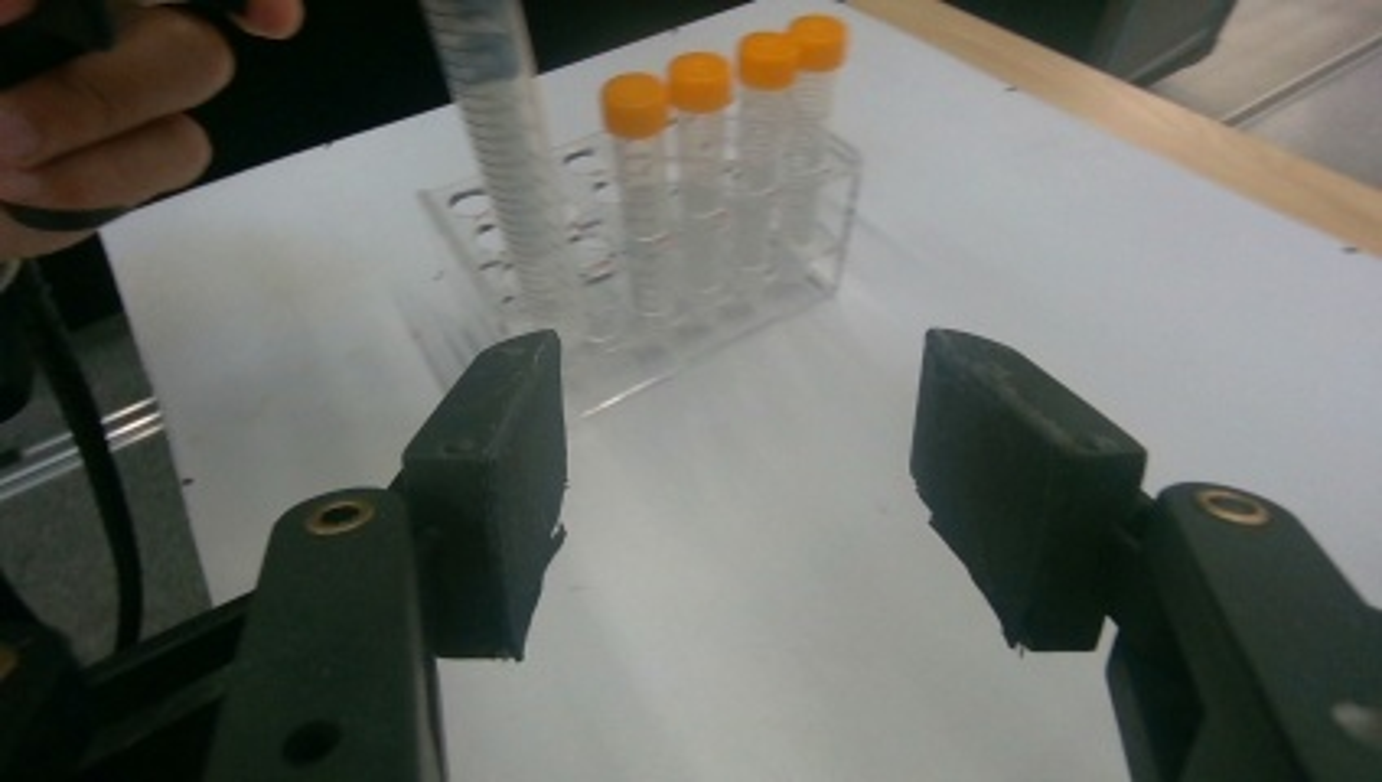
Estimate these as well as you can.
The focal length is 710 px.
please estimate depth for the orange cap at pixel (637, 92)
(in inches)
About 8.4in
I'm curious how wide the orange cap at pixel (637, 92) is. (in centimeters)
About 1.9cm
